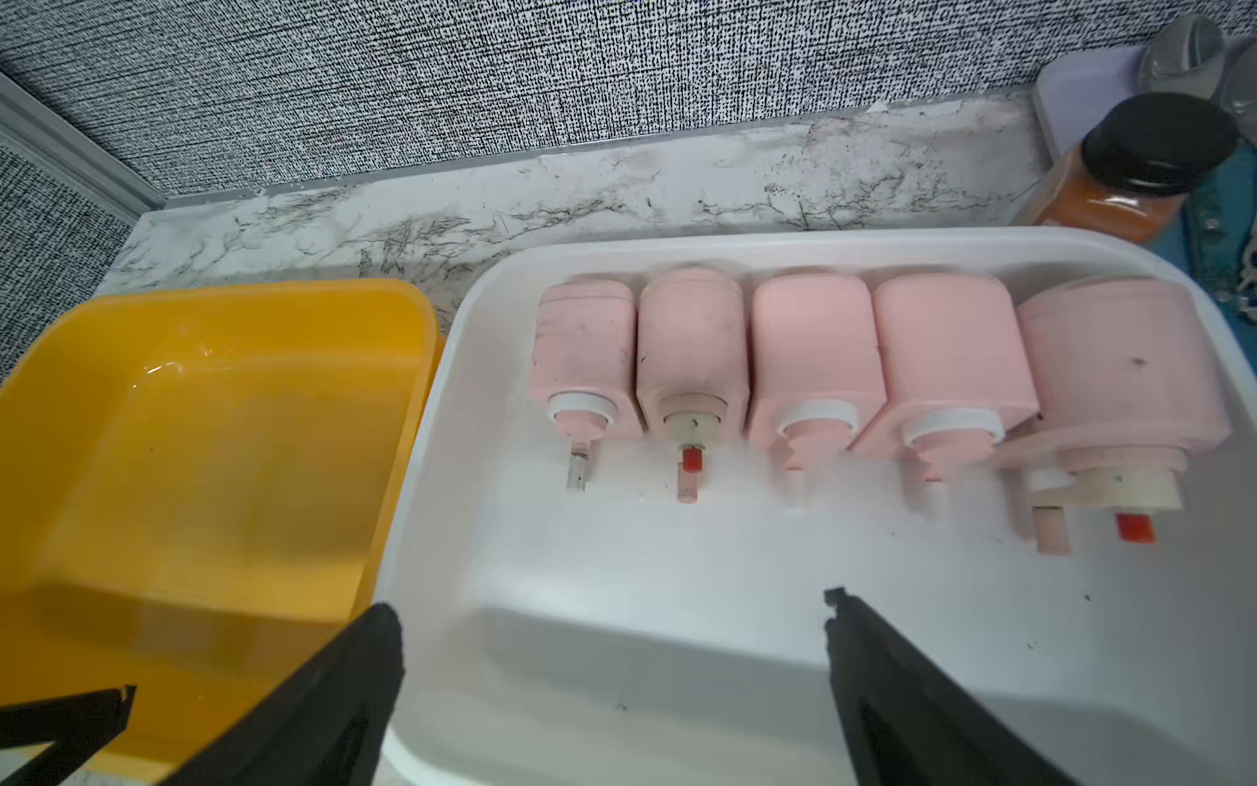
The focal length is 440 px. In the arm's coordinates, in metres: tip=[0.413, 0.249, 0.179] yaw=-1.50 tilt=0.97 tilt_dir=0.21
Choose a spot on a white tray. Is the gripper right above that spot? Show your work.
White tray: at (681, 578)
Where the gripper would land: (675, 632)
Error right in the image ~ 0.005 m
Error up in the image ~ 0.025 m
Image right, in the arm's axes = (cos(yaw), sin(yaw)) = (cos(-1.50), sin(-1.50)) = (0.071, -0.997)
Image up, in the arm's axes = (-sin(yaw), cos(yaw)) = (0.997, 0.071)
Move = error right * image right + error up * image up = 0.005 * (0.071, -0.997) + 0.025 * (0.997, 0.071) = (0.025, -0.003) m
New position = tip + move = (0.413, 0.249) + (0.025, -0.003) = (0.438, 0.246) m
Distance to move = sqrt(0.025**2 + (-0.003)**2) = 0.025 m
Lined up (within 0.02 m)? 0.025 >= 0.02, so no
